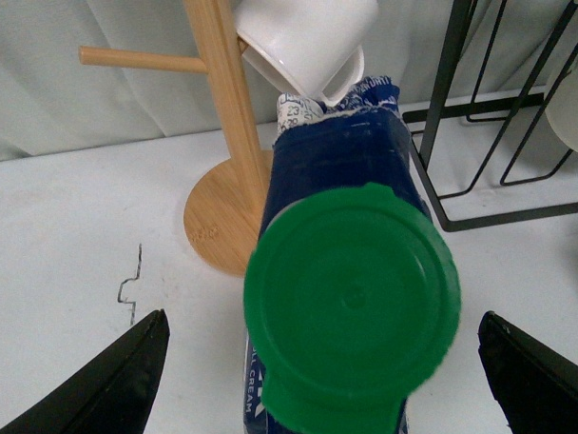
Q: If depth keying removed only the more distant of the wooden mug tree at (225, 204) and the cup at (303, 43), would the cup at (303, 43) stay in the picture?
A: Yes.
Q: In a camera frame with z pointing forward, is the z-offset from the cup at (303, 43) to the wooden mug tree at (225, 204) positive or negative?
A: Positive.
